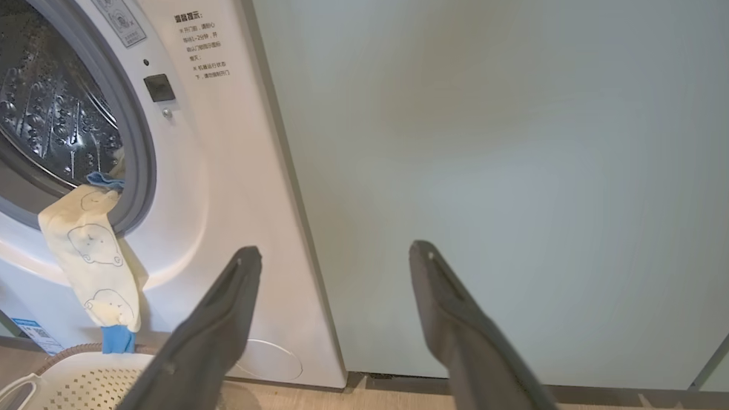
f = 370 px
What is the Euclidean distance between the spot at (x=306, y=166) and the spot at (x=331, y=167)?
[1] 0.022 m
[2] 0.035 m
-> 1
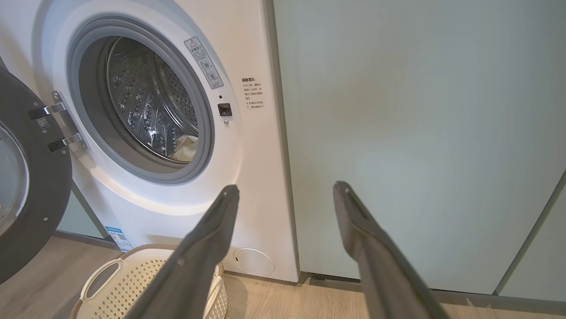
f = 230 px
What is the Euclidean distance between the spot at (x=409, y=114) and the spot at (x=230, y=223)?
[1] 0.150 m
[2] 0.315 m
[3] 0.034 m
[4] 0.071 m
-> 2
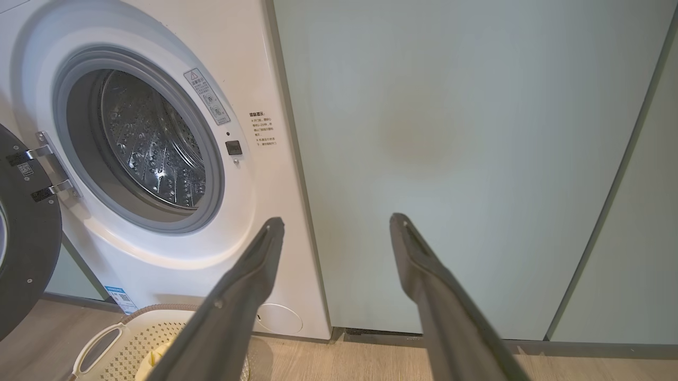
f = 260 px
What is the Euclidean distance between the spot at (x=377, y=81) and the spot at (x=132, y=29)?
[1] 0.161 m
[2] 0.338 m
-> 2
